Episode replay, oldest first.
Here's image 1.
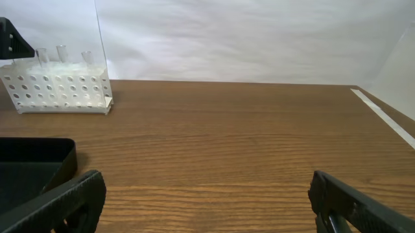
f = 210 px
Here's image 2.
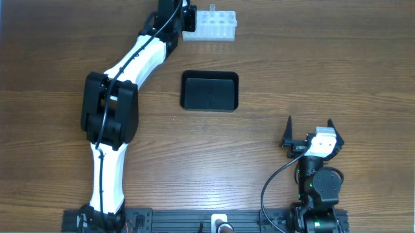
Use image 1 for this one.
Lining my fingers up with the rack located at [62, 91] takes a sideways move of 31 cm left.
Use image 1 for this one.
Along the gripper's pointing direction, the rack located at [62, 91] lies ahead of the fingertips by 30 cm.
